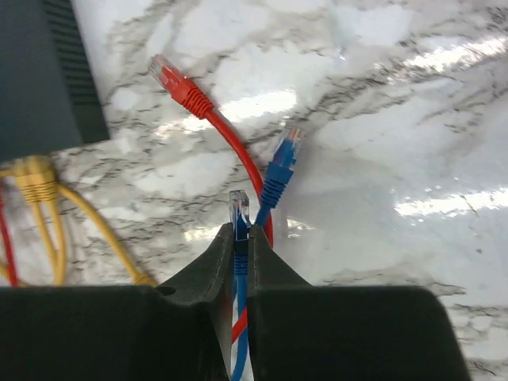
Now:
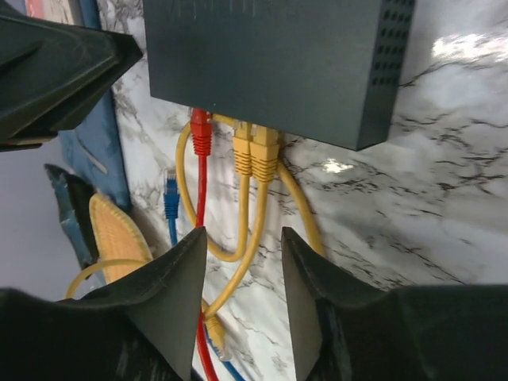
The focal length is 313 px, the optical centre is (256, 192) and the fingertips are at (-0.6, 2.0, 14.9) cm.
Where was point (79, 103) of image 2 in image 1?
out of view
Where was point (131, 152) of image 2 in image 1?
out of view
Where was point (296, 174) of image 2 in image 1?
[74, 188]
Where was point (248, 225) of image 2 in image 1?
[53, 246]
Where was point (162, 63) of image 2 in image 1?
out of view
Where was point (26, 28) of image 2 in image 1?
out of view
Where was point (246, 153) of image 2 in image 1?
[27, 185]
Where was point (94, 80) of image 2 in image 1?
out of view
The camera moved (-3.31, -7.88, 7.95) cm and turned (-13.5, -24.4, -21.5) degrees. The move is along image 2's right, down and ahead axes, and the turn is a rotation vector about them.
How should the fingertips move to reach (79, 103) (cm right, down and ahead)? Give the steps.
In image 1: out of view, so can't triangulate
Depth ≈ 17.4 cm
Right of the camera = (x - centre x) · depth / focal length = (79 - 256) · 17.4 / 313 = -9.8 cm
Down from the camera = (y - centre y) · depth / focal length = (103 - 192) · 17.4 / 313 = -4.9 cm
From the fingertips = (right, down, depth) - fingertips = (-9.8, -4.9, 17.4) - (-0.6, 2.0, 14.9) = (-9.2, -6.9, 2.5) cm
Would closing now pinch that exact spot? no
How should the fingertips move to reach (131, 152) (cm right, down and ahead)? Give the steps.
In image 1: out of view, so can't triangulate
Depth ≈ 33.8 cm
Right of the camera = (x - centre x) · depth / focal length = (131 - 256) · 33.8 / 313 = -13.5 cm
Down from the camera = (y - centre y) · depth / focal length = (152 - 192) · 33.8 / 313 = -4.3 cm
From the fingertips = (right, down, depth) - fingertips = (-13.5, -4.3, 33.8) - (-0.6, 2.0, 14.9) = (-12.9, -6.3, 18.9) cm
Would closing now pinch that exact spot? no
